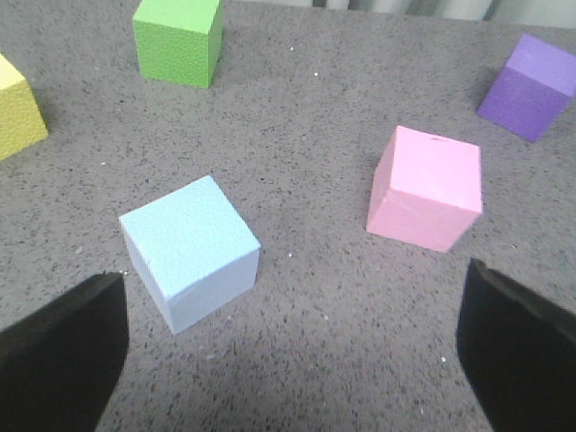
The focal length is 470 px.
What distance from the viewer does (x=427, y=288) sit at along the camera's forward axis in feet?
1.131

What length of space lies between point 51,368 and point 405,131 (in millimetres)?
306

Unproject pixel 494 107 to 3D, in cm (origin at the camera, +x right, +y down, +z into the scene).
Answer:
(19.0, -10.0, 43.4)

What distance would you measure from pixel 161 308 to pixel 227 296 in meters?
0.042

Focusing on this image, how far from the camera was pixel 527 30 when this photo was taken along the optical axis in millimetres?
538

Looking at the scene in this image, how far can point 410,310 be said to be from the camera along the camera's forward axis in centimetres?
33.4

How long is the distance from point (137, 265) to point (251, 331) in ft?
0.272

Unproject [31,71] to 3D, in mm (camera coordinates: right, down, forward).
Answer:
(-217, -123, 402)

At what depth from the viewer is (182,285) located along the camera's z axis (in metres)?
0.257

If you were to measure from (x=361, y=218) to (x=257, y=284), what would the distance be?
98 mm

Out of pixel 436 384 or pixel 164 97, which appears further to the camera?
pixel 164 97

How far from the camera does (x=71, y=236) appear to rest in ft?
1.078

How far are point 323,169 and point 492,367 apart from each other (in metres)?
0.308

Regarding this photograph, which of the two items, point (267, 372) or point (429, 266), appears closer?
point (267, 372)

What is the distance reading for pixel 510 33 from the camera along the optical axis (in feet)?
1.738

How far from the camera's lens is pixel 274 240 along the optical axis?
1.142 ft

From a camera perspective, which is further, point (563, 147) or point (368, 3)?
point (368, 3)

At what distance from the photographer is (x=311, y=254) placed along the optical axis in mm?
346

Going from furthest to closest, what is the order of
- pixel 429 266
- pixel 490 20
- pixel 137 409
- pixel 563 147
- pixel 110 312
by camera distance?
pixel 490 20 > pixel 563 147 > pixel 429 266 > pixel 137 409 > pixel 110 312

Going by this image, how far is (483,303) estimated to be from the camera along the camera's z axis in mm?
91

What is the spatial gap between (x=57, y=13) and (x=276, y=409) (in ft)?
1.323

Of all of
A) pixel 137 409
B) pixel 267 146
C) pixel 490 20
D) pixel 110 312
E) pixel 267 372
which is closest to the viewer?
pixel 110 312

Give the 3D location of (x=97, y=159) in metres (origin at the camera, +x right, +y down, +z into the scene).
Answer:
(-0.146, -0.043, 0.365)
